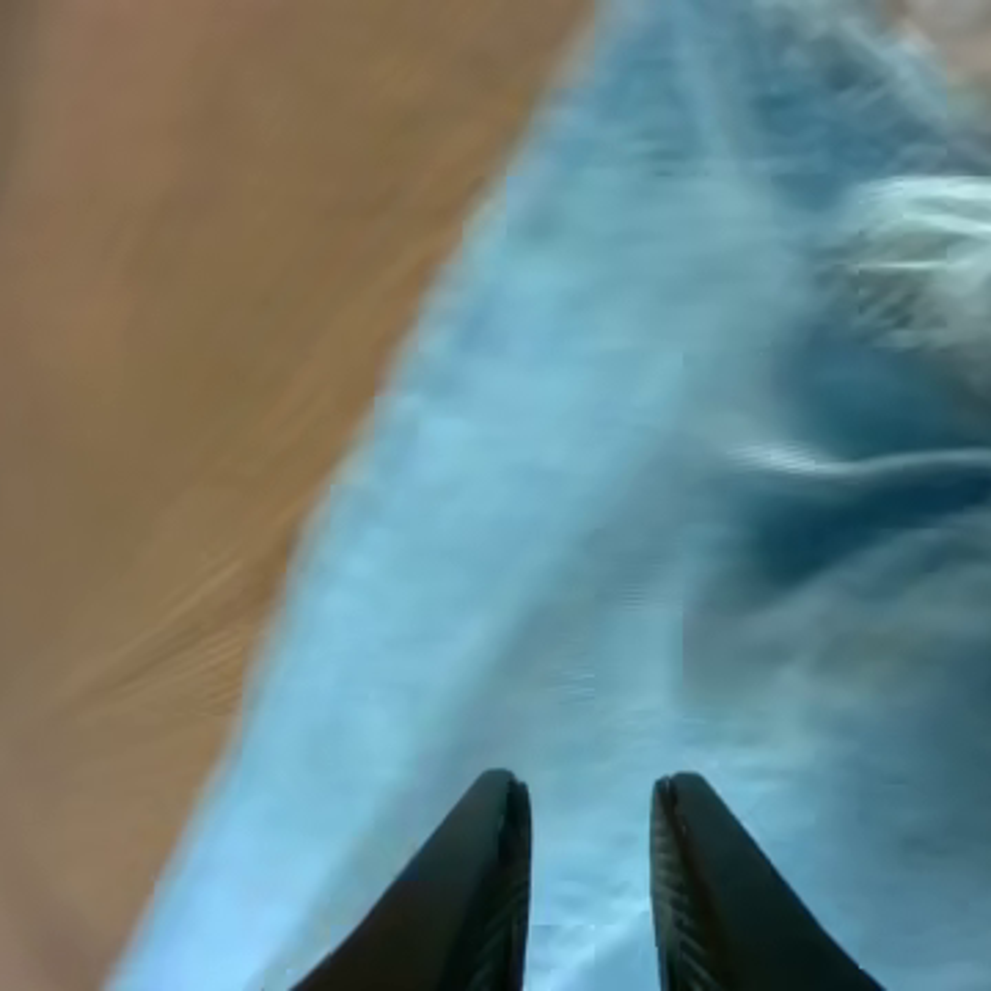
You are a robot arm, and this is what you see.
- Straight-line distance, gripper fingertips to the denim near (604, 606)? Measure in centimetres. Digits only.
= 7.2
